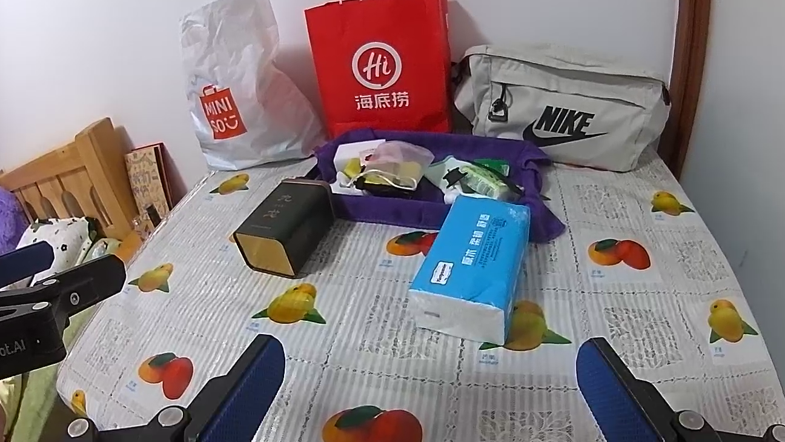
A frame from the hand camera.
The grey Nike bag @ <590, 111> to the red paper bag @ <381, 51>, how far?
1) 9.1cm 2) 18.0cm 3) 70.2cm 4) 35.5cm
4
Judging by the image, how wide do you think the blue tissue pack is?
1) 8.9cm 2) 5.4cm
1
The purple cloth @ <424, 210> vs the red paper bag @ <381, 51>, which is nearer the lens?
1) the purple cloth 2) the red paper bag
1
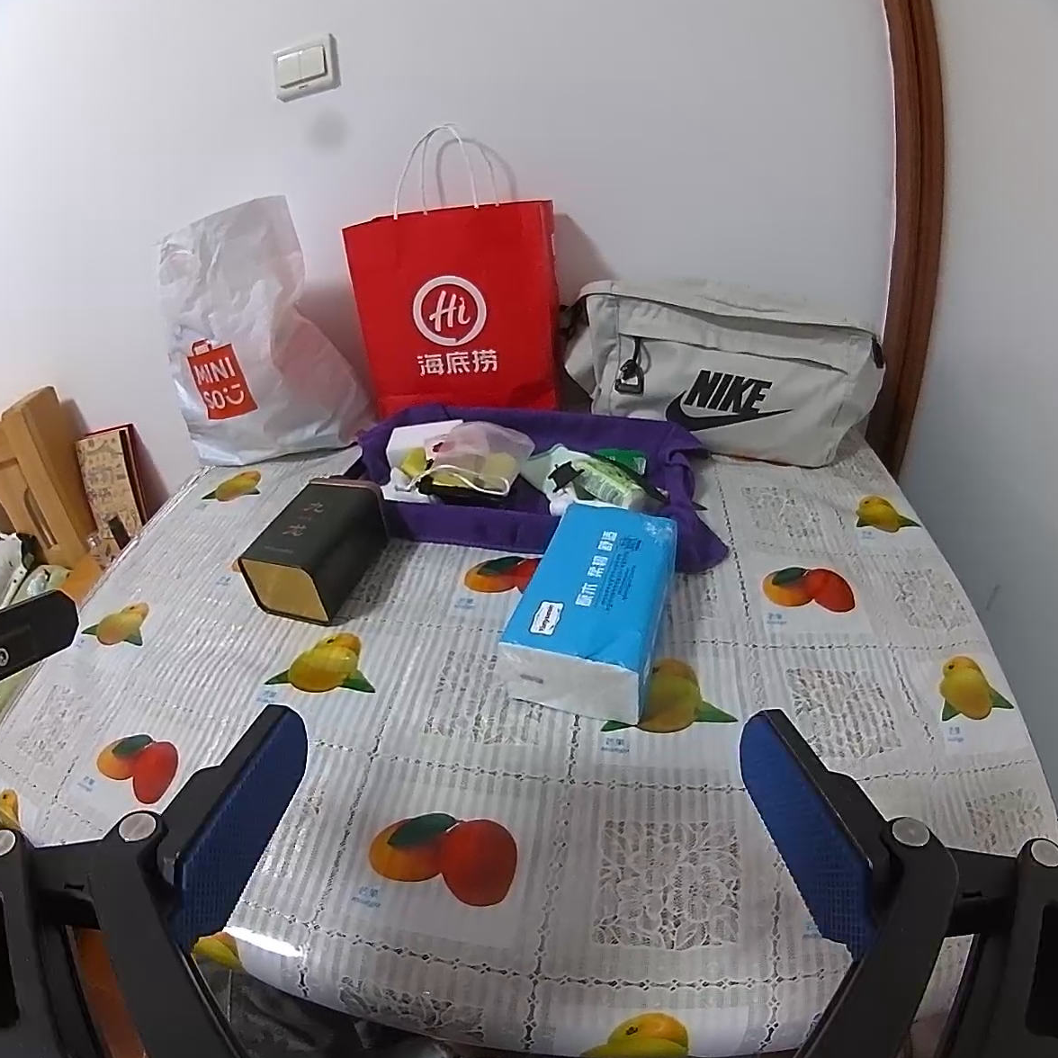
The blue tissue pack @ <580, 638> to the grey Nike bag @ <765, 378>, how far?
1) 133.2cm 2) 72.3cm 3) 21.3cm 4) 39.2cm
4
The blue tissue pack vs the grey Nike bag @ <765, 378>, which is nearer the lens?
1) the blue tissue pack 2) the grey Nike bag
1
